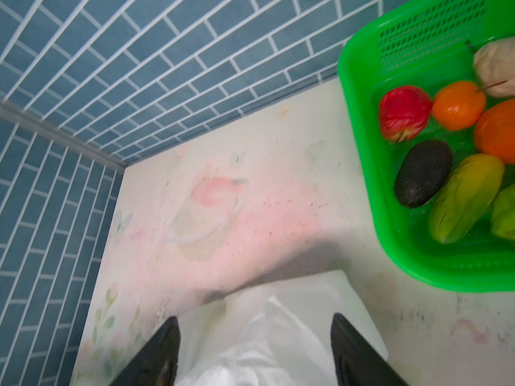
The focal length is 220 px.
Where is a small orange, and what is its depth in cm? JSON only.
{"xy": [457, 105], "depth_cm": 28.8}
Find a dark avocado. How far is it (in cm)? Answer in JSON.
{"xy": [423, 174], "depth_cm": 28.1}
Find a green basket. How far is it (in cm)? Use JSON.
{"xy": [358, 133], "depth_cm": 29.9}
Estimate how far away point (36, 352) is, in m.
0.59
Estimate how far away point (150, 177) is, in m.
0.73
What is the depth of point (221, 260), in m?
0.47
